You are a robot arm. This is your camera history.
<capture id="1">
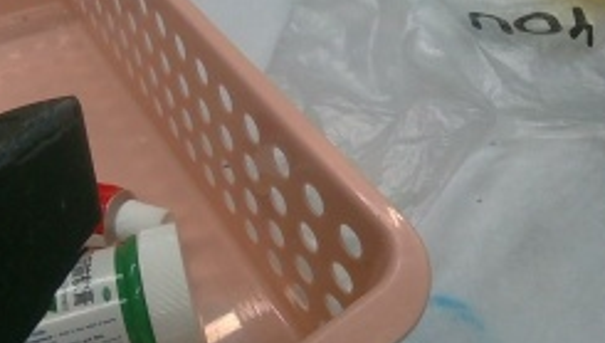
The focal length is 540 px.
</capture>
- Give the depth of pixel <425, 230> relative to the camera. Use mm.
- 214 mm
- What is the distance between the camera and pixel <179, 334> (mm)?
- 152 mm
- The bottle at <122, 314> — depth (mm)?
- 150 mm
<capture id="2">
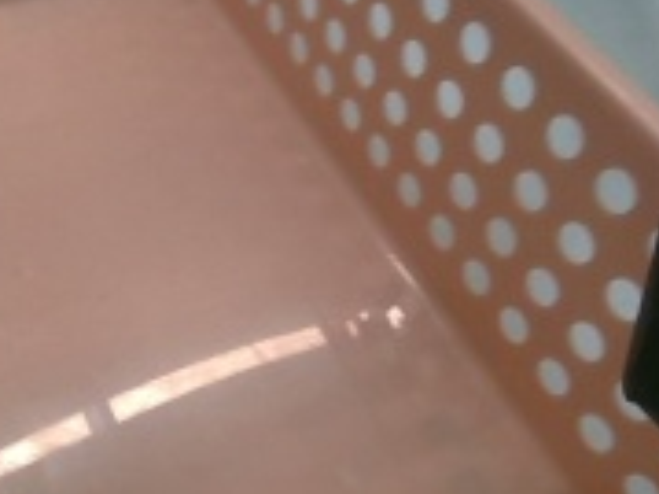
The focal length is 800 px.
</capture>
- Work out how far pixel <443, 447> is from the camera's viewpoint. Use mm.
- 197 mm
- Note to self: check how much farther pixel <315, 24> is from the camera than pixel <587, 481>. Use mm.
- 43 mm
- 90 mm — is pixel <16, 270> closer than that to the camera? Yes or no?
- no
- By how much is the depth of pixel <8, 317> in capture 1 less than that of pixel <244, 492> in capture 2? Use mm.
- 114 mm
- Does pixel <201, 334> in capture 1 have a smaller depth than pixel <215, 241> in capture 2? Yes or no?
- yes
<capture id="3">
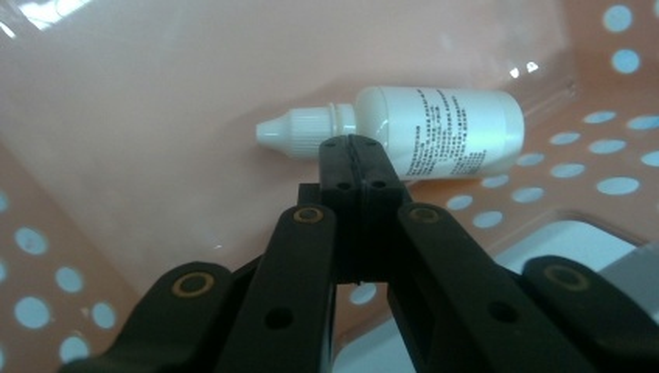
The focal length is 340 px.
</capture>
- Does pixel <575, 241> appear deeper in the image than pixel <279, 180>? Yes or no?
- yes
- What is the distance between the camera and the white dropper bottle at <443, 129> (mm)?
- 102 mm
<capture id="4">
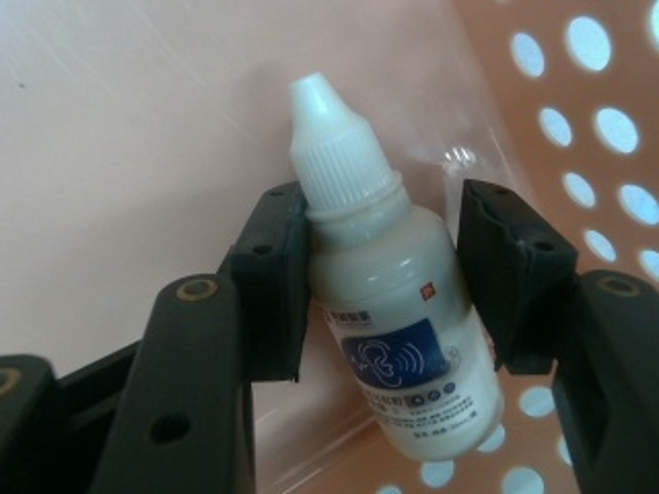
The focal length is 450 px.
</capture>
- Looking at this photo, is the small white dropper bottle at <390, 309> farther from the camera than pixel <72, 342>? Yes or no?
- no
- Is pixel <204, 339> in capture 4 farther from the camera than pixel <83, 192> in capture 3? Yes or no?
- no
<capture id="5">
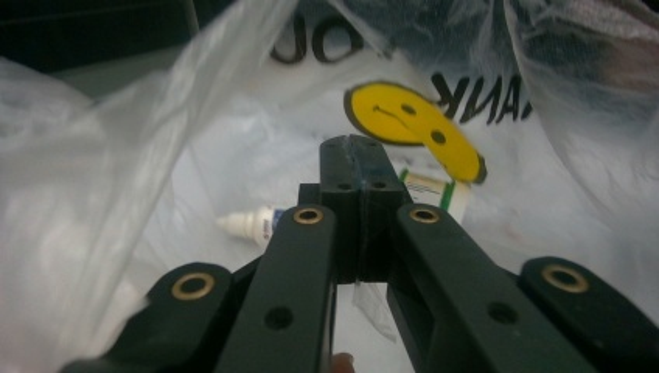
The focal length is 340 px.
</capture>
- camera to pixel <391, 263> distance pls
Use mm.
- 90 mm
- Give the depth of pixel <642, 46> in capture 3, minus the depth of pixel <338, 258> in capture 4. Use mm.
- 22 mm
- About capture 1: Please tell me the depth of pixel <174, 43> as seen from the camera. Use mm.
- 178 mm
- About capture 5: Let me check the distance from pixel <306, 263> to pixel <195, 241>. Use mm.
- 216 mm
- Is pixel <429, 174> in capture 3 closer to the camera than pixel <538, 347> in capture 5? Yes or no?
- no
